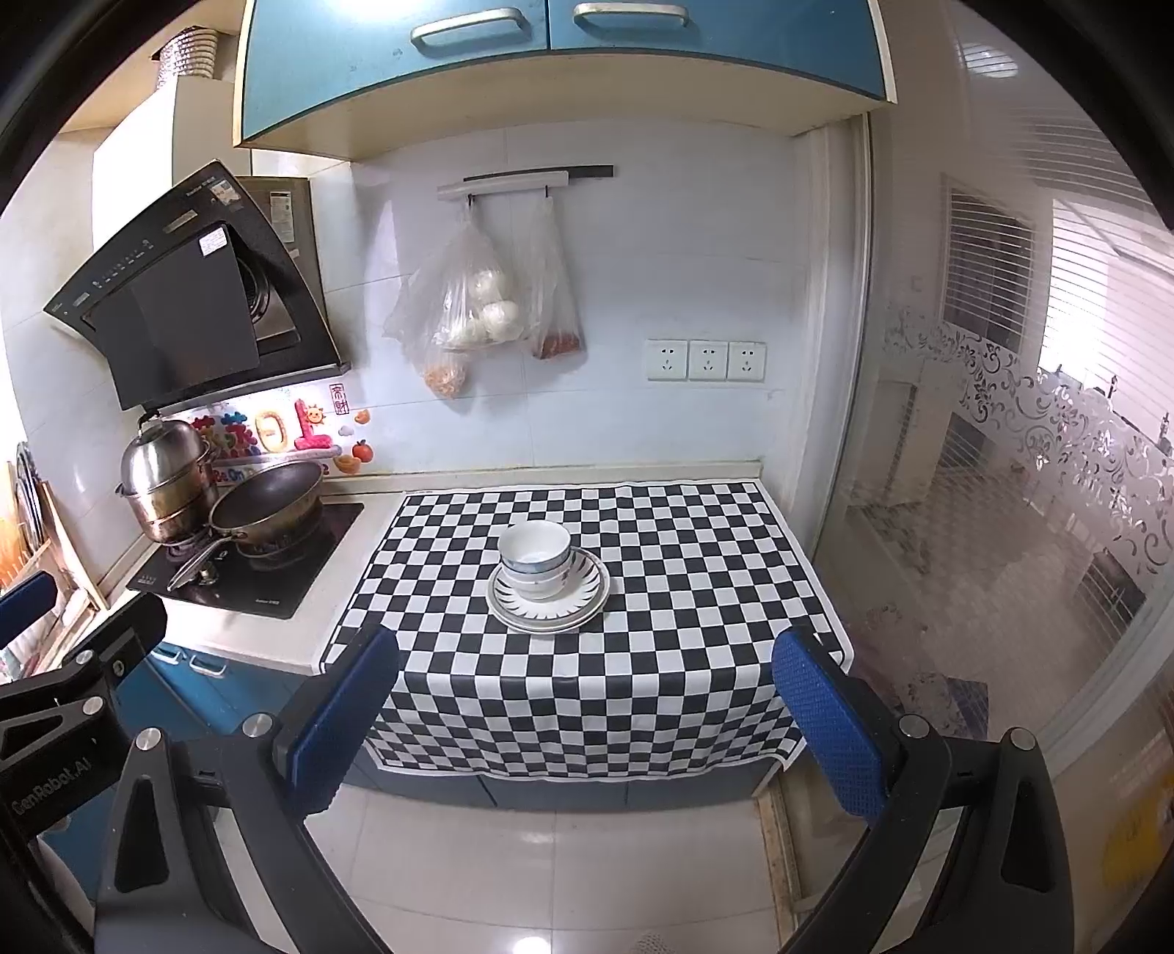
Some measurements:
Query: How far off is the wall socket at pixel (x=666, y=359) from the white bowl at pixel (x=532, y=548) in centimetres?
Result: 50.1 centimeters or so.
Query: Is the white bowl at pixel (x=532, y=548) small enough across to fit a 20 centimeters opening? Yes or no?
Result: Yes.
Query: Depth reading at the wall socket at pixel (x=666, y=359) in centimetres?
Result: 91.7 centimeters.
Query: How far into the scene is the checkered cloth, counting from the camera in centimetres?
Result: Depth: 61.1 centimeters.
